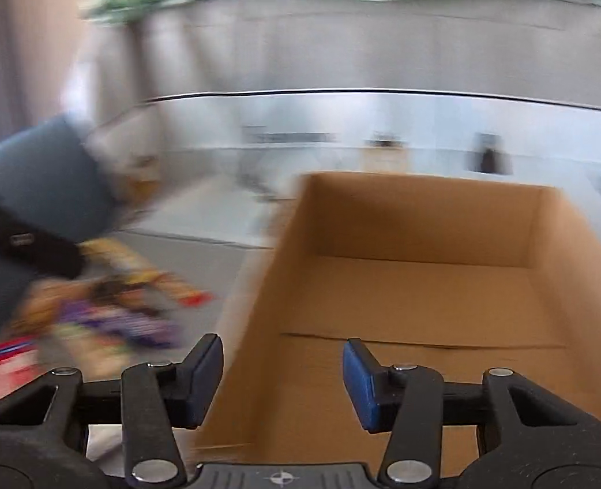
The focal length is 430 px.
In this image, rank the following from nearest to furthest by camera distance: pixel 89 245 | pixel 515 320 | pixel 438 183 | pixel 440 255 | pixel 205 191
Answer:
pixel 515 320 < pixel 438 183 < pixel 440 255 < pixel 89 245 < pixel 205 191

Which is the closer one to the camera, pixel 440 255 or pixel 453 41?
pixel 440 255

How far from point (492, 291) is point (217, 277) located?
1.038 ft

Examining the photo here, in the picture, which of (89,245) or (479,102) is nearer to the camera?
(89,245)

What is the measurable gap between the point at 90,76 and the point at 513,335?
0.713m

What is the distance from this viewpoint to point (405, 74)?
0.621m

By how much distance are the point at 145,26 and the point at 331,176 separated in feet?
1.573

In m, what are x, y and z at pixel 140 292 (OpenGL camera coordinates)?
(-0.184, -0.055, -0.471)

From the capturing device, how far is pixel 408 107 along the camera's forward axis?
635 millimetres

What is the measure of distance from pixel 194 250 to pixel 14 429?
1.685 feet

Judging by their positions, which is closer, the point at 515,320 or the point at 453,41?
the point at 515,320

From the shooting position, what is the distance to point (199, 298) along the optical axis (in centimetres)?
47.5

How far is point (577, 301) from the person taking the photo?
0.321 metres

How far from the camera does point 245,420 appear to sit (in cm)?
28.4

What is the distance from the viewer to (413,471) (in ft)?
0.188

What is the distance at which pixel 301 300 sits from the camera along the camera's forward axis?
0.433m

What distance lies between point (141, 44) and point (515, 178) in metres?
0.668

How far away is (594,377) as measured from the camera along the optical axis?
0.881 feet

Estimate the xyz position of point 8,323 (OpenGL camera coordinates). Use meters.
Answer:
(-0.354, -0.097, -0.429)

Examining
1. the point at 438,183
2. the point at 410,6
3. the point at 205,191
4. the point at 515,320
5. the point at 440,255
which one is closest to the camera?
the point at 515,320

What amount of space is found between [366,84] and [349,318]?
0.399 m

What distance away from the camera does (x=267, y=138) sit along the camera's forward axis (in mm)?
690

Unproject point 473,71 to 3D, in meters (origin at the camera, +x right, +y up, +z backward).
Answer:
(0.274, 0.269, -0.599)
